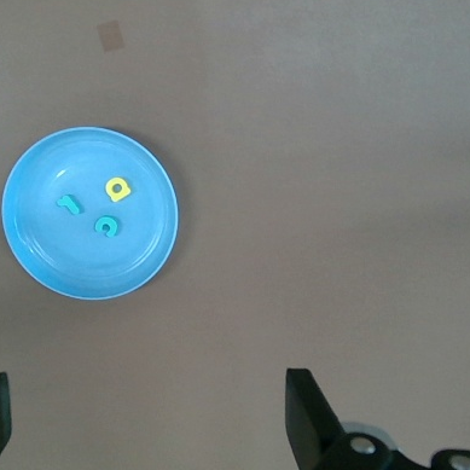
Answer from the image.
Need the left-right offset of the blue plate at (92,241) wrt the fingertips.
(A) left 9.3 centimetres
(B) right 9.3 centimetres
A

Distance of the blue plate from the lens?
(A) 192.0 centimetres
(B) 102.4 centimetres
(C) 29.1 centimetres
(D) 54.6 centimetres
D

